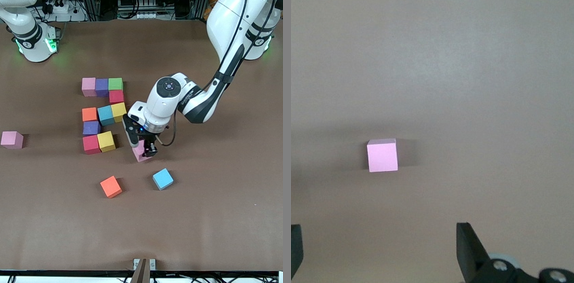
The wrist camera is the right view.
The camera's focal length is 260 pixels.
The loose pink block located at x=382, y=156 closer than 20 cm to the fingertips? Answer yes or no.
No.

